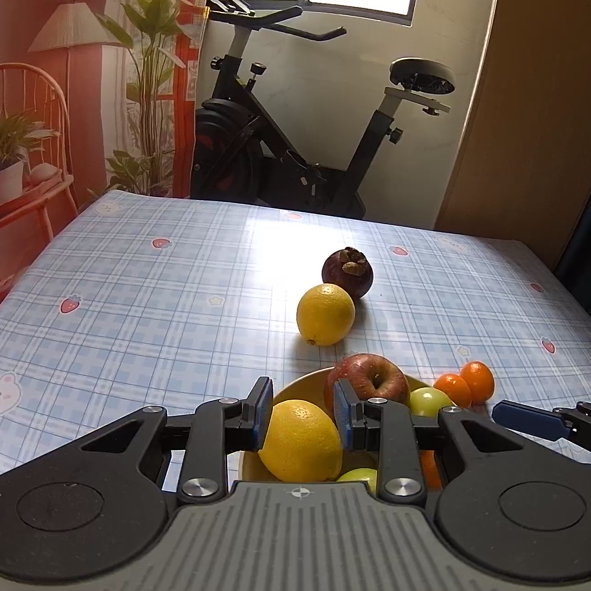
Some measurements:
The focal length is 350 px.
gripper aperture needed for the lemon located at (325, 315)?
57 millimeters.
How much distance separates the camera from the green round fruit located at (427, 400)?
250 millimeters.
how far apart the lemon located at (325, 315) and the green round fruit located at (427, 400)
120 millimeters.
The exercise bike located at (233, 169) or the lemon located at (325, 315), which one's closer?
The lemon.
